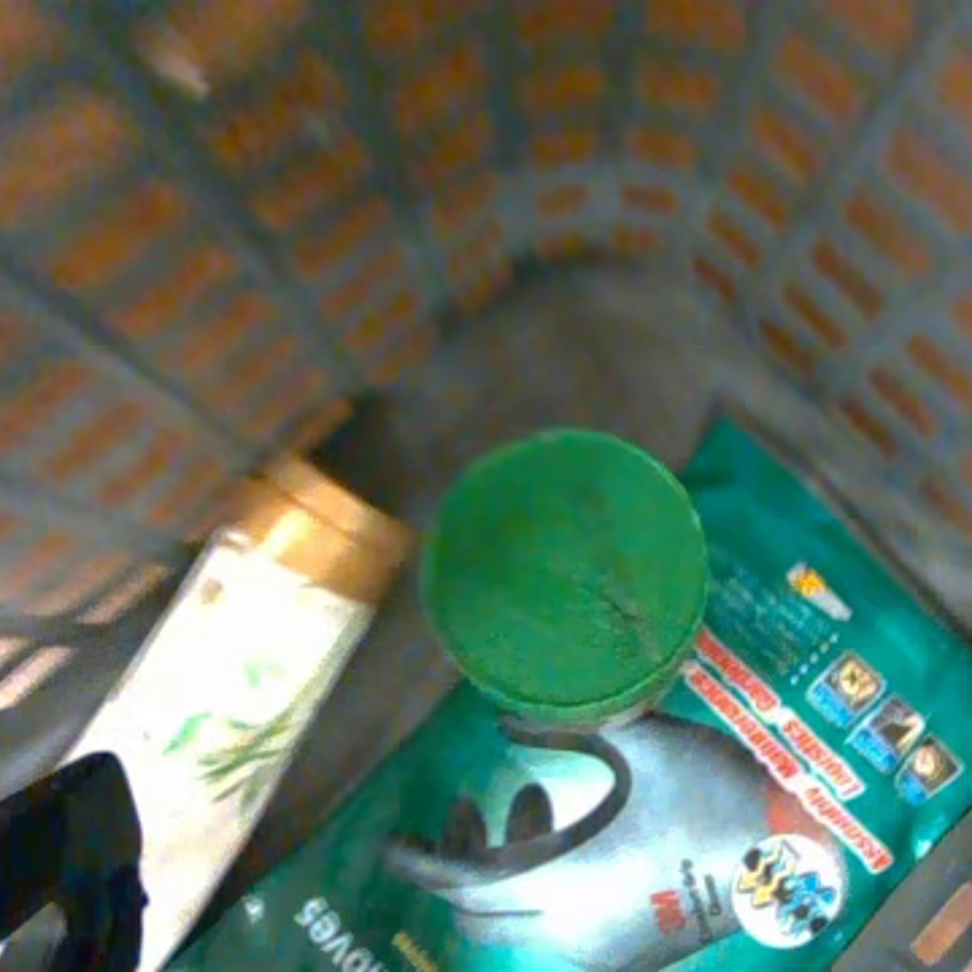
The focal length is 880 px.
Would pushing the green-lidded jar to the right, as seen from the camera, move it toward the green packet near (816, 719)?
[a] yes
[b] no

a

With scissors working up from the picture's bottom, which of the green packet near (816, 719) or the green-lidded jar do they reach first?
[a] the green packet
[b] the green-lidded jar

a

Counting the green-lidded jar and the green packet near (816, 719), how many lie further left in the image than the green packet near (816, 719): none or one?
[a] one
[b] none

a

